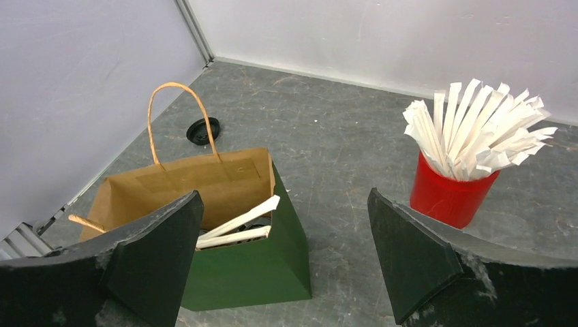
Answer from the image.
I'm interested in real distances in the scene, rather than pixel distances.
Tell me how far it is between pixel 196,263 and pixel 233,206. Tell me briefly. Between pixel 196,263 and pixel 233,206, the distance is 118 millimeters.
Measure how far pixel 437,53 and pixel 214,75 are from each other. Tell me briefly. The distance from pixel 437,53 to pixel 214,75 is 642 millimeters.
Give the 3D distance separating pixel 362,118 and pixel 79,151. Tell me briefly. The 3D distance between pixel 362,118 and pixel 79,151 comes to 754 millimeters.
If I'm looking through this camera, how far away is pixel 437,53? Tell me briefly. Measured from the camera, pixel 437,53 is 627 millimeters away.
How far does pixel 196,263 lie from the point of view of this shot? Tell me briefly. Judging by eye, pixel 196,263 is 320 millimeters from the camera.
